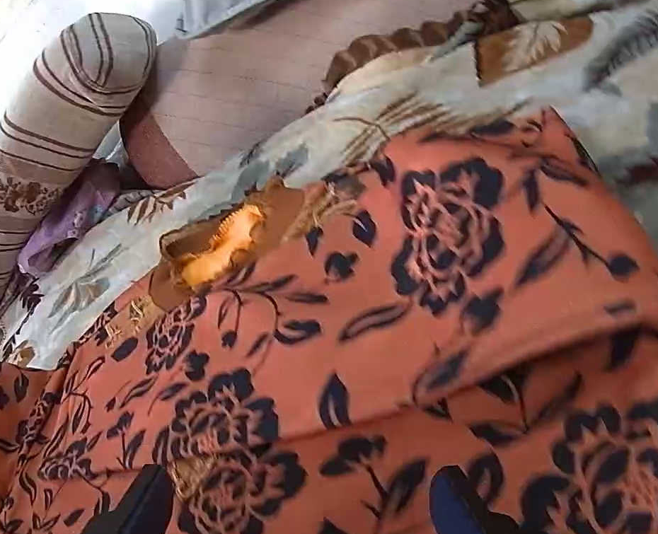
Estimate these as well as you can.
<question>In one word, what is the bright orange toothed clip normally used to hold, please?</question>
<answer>Hair</answer>
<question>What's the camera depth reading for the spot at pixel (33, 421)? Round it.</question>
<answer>From where the picture was taken, the spot at pixel (33, 421) is about 13 inches away.</answer>
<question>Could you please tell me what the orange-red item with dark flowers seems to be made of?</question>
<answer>Fabric or cloth</answer>
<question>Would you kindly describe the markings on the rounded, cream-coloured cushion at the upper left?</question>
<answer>Thin dark brown stripes</answer>
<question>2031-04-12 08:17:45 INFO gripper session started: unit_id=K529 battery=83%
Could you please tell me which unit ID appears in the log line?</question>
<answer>The unit ID in the log line is K529.</answer>
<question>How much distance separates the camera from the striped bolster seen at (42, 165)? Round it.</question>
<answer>From the viewpoint of this photo, the striped bolster seen at (42, 165) is 19 inches away.</answer>
